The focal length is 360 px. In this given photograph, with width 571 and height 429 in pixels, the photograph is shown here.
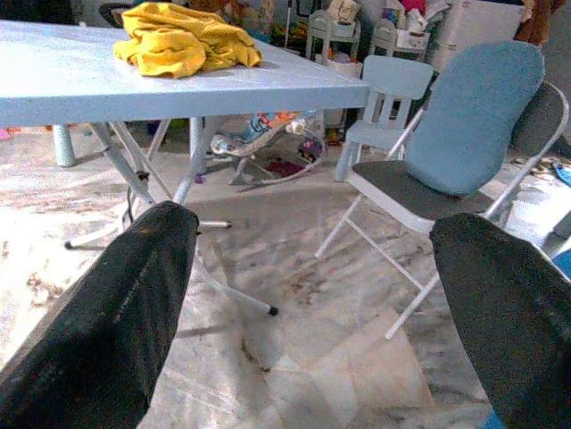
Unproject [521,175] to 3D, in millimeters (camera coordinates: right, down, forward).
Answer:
(602, -92, 920)

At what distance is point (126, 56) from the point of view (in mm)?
678

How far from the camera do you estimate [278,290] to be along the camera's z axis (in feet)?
3.971

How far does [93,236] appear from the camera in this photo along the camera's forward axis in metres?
1.236

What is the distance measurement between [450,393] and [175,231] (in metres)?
1.105

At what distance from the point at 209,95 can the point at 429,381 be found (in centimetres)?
92.2

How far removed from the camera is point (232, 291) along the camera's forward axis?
43.46 inches

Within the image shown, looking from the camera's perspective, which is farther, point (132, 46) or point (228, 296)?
point (228, 296)

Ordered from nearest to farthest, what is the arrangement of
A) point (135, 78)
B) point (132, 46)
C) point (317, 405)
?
point (135, 78)
point (132, 46)
point (317, 405)

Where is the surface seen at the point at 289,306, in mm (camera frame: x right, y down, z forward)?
(18, 298, 1158)

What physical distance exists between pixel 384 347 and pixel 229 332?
44.9 centimetres

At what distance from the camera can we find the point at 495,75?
3.221ft

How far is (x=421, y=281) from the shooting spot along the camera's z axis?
4.278 ft

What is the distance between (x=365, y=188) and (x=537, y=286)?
3.391 feet

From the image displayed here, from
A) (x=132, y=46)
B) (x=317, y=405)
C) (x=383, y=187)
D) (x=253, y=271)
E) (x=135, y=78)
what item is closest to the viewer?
(x=135, y=78)

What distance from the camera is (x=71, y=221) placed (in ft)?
4.593

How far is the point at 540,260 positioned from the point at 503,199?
0.991m

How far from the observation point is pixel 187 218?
9.6 centimetres

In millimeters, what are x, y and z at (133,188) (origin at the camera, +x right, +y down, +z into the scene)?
(-335, -53, 815)

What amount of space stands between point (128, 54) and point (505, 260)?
0.747m

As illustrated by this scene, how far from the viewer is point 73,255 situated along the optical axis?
49.09 inches

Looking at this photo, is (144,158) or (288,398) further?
(144,158)

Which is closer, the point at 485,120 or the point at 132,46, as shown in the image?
the point at 132,46
